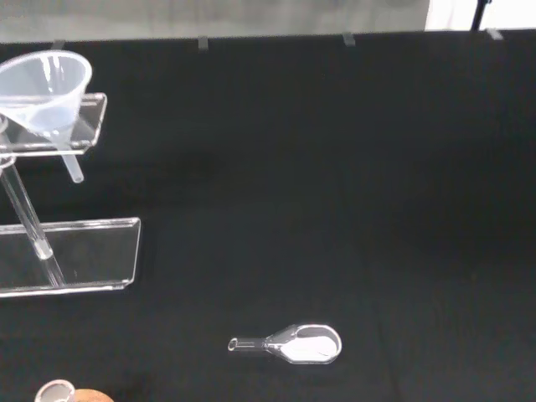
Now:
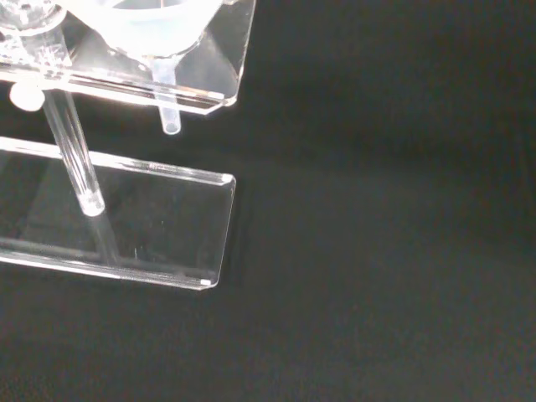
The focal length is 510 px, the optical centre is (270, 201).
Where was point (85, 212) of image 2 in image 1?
[39, 256]
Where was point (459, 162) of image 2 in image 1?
[294, 184]
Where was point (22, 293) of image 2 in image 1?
[2, 312]
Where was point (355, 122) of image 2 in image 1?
[222, 174]
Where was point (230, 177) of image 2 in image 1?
[137, 219]
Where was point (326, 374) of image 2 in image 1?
[210, 320]
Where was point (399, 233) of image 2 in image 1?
[255, 232]
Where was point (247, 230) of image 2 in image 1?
[152, 250]
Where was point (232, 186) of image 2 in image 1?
[138, 224]
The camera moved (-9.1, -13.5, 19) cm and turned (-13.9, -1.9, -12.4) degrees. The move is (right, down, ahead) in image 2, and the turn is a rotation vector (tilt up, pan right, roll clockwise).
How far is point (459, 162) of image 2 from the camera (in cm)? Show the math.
Same point in image 1: (294, 184)
Lens distortion: small
With the camera's turn undone = (294, 184) rotated by (13.9, 1.9, 12.4) degrees = (329, 65)
Shift in x = 329 - 459 = -130 px
Pixels from centre = 329 - 270 = 59 px
Depth = (focal length · move right - pixels from centre · move ahead) / shift = (510 · (-9.1) - 59 · 19) / (-130) = (-4641 - 1121) / (-130) = -5762 / (-130) = 44.3 cm
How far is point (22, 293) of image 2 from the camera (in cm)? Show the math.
Same point in image 1: (2, 312)
Lens distortion: small
With the camera's turn undone = (2, 312) rotated by (13.9, 1.9, 12.4) degrees = (22, 130)
Shift in y = 130 - 293 = -163 px
Pixels from centre = 130 - 201 = -71 px
Depth = (focal length · move down - pixels from centre · move ahead) / shift = (510 · (-13.5) - (-71) · 19) / (-163) = (-6885 - (-1349)) / (-163) = -5536 / (-163) = 34.0 cm
